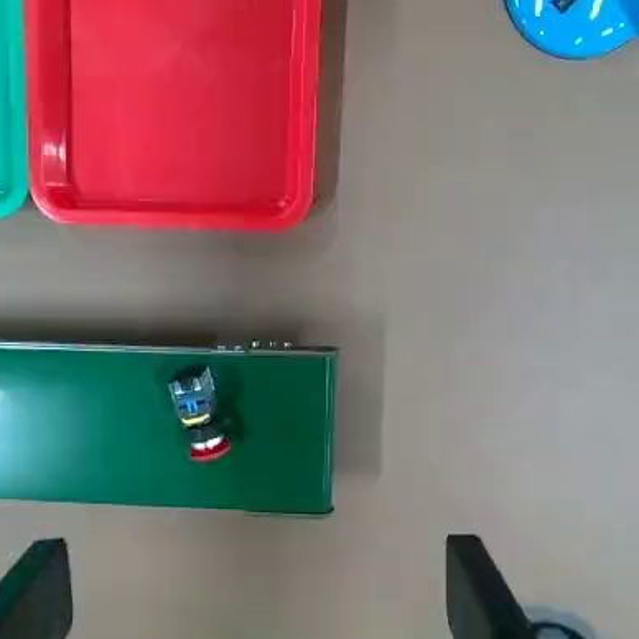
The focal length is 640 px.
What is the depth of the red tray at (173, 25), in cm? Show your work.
True size ≈ 25.9 cm
Opposite edges: (28, 73), (317, 73)
Size in pixels = 317 - 28 = 289 px
Depth = focal length * true size / size in pixels = 640 * 25.9 / 289 = 57.4 cm
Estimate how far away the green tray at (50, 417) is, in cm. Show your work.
True size ≈ 14.9 cm
Opposite edges: (48, 499), (53, 344)
Size in pixels = sqrt((53 - 48)^2 + (499 - 344)^2) = 155 px
Depth = focal length * true size / size in pixels = 640 * 14.9 / 155 = 61.5 cm
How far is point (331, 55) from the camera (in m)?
0.59
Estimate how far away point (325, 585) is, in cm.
68.5
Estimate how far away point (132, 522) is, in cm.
68.0
